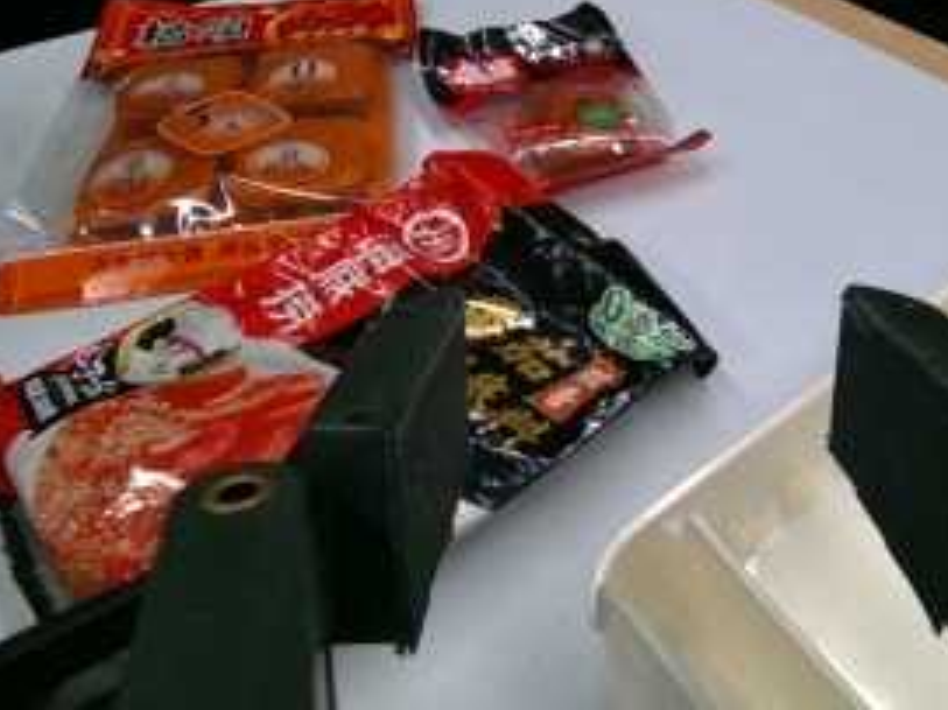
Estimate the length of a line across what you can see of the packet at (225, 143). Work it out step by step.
Physical span ≈ 17.3 cm
Opposite edges: (36, 157), (392, 131)
Apparent span = sqrt((392 - 36)^2 + (157 - 131)^2) = 357 px
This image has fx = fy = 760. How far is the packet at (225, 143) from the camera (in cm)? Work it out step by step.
Depth = focal length * physical span / apparent span = 760 * 17.3 / 357 = 36.8 cm
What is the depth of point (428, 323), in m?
0.090
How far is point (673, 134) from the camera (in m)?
0.393
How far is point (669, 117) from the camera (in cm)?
40.7
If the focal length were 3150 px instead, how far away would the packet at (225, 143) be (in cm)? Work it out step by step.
Depth = focal length * physical span / apparent span = 3150 * 17.3 / 357 = 152.6 cm
